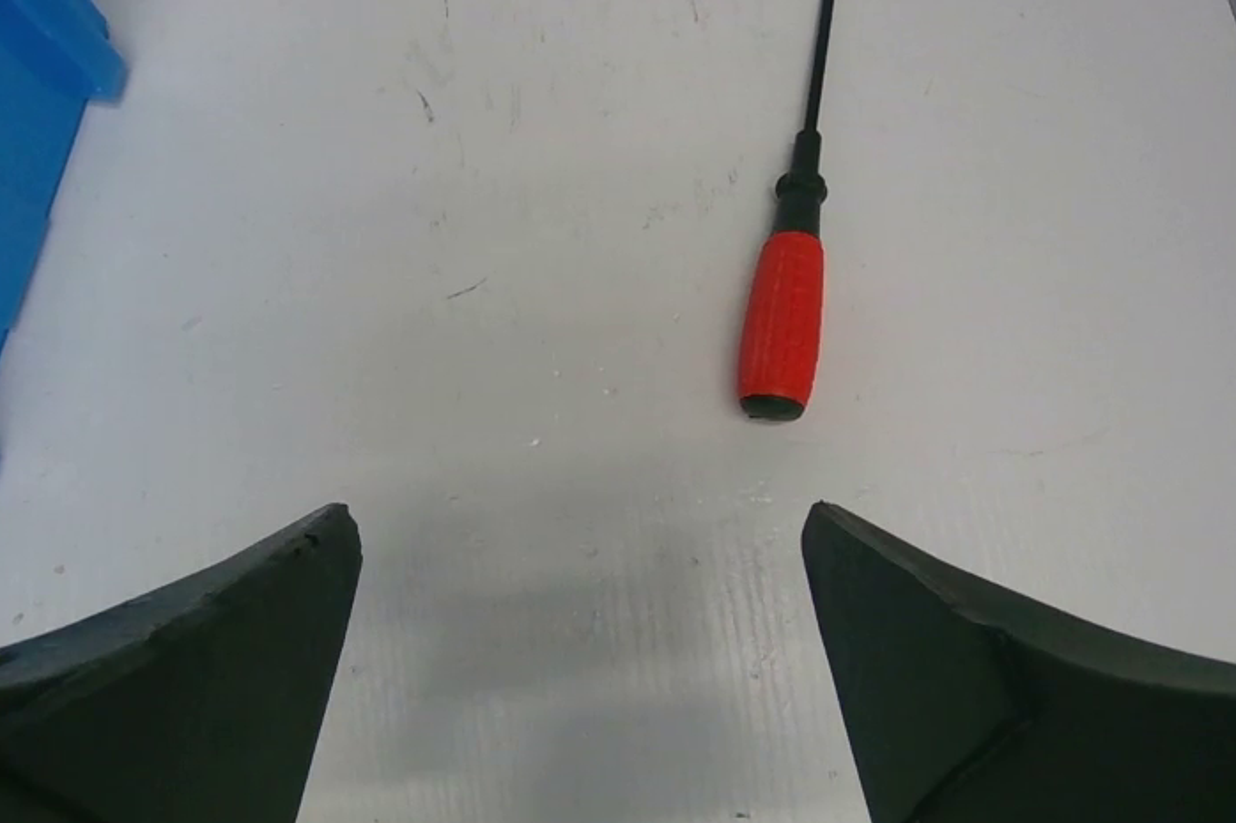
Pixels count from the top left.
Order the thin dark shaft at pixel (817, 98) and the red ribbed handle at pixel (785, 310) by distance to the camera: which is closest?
the red ribbed handle

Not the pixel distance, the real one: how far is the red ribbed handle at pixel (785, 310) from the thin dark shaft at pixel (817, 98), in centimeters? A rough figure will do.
9 cm

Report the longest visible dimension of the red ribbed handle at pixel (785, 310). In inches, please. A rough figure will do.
2 in

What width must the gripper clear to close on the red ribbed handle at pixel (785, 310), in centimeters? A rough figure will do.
2 cm

